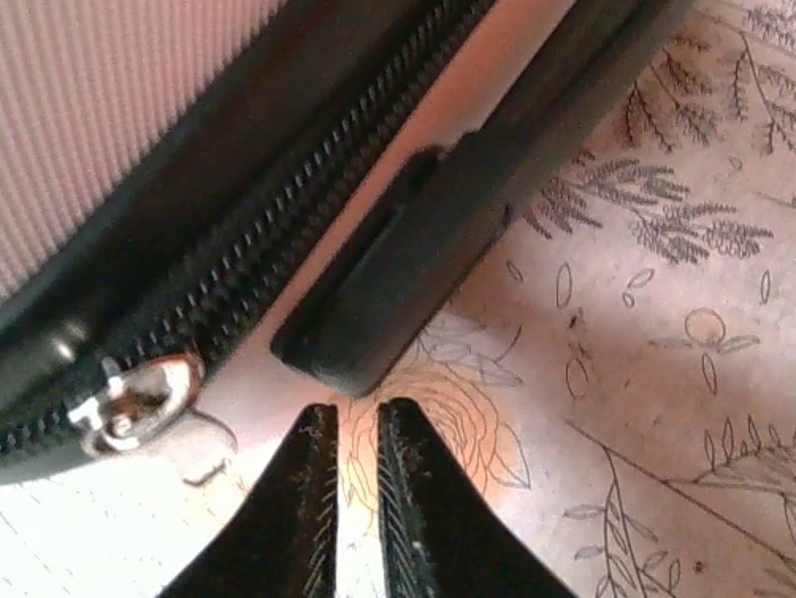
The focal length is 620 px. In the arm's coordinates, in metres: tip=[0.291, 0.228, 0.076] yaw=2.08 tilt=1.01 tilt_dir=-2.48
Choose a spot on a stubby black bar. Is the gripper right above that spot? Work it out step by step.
Stubby black bar: at (422, 249)
Where the gripper would land: (423, 484)
Error right in the picture ≈ 0.014 m
Error up in the picture ≈ 0.023 m
Picture right, in the arm's axes = (cos(yaw), sin(yaw)) = (cos(2.08), sin(2.08)) = (-0.487, 0.873)
Picture up, in the arm's axes = (-sin(yaw), cos(yaw)) = (-0.873, -0.487)
Move = error right * picture right + error up * picture up = 0.014 * (-0.487, 0.873) + 0.023 * (-0.873, -0.487) = (-0.027, 0.001) m
New position = tip + move = (0.291, 0.228) + (-0.027, 0.001) = (0.264, 0.229) m
Length of the move = sqrt((-0.027)^2 + 0.001^2) = 0.027 m
Lined up (within 0.02 m)? 0.027 >= 0.02, so no
